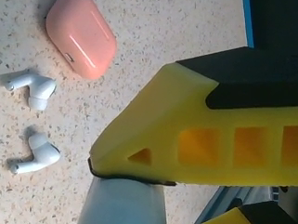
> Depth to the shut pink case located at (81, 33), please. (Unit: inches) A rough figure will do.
10
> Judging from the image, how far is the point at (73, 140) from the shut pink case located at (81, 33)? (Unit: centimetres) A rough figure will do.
8
